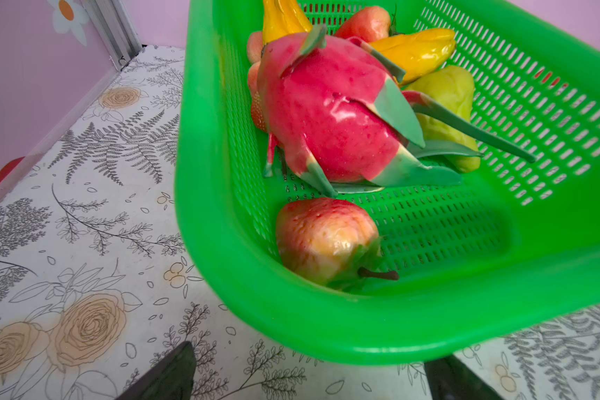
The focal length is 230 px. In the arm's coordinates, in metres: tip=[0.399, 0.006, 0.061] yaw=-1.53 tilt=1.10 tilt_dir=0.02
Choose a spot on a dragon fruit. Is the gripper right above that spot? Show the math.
Dragon fruit: at (338, 114)
Spot straight below the gripper: (309, 355)
Error right in the image ≈ 0.017 m
Error up in the image ≈ 0.115 m
Image right, in the arm's axes = (cos(yaw), sin(yaw)) = (cos(-1.53), sin(-1.53)) = (0.041, -0.999)
Image up, in the arm's axes = (-sin(yaw), cos(yaw)) = (0.999, 0.041)
Move = error right × image right + error up × image up = 0.017 × (0.041, -0.999) + 0.115 × (0.999, 0.041) = (0.116, -0.012) m
Goal = tip + move = (0.399, 0.006) + (0.116, -0.012) = (0.515, -0.006) m
Distance to move = √(0.116² + (-0.012)²) = 0.117 m
Lined up (within 0.02 m)? 0.117 ≥ 0.02, so no
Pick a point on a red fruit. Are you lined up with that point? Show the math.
Red fruit: at (369, 25)
Spot straight below the gripper: (309, 355)
Error right in the image ≈ 0.072 m
Error up in the image ≈ 0.328 m
Image right, in the arm's axes = (cos(yaw), sin(yaw)) = (cos(-1.53), sin(-1.53)) = (0.041, -0.999)
Image up, in the arm's axes = (-sin(yaw), cos(yaw)) = (0.999, 0.041)
Move = error right × image right + error up × image up = 0.072 × (0.041, -0.999) + 0.328 × (0.999, 0.041) = (0.331, -0.058) m
Goal = tip + move = (0.399, 0.006) + (0.331, -0.058) = (0.730, -0.052) m
Distance to move = √(0.331² + (-0.058)²) = 0.336 m
Lined up (within 0.02 m)? 0.336 ≥ 0.02, so no
